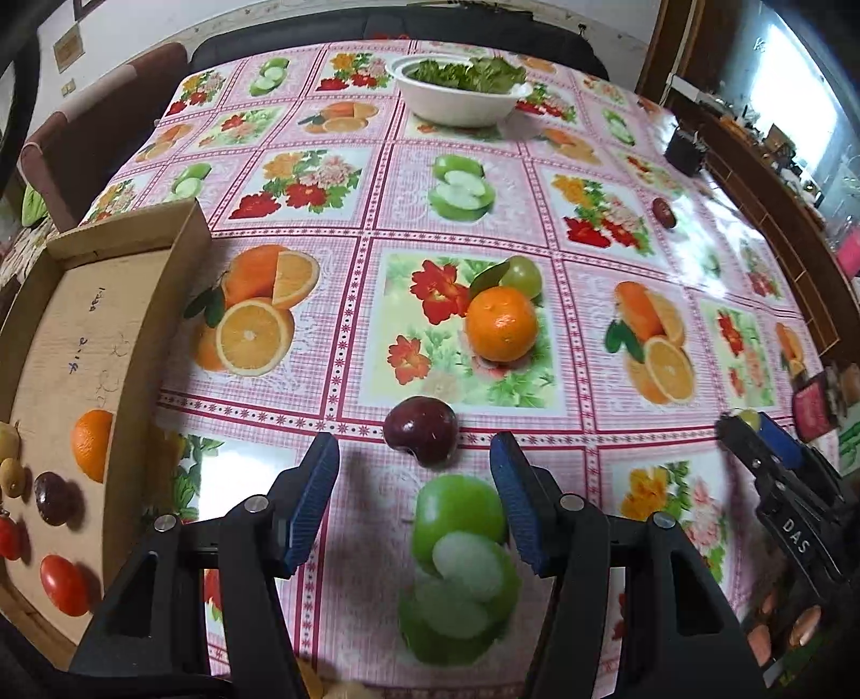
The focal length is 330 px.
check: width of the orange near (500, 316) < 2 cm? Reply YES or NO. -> NO
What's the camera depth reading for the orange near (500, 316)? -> Approximately 13.7 cm
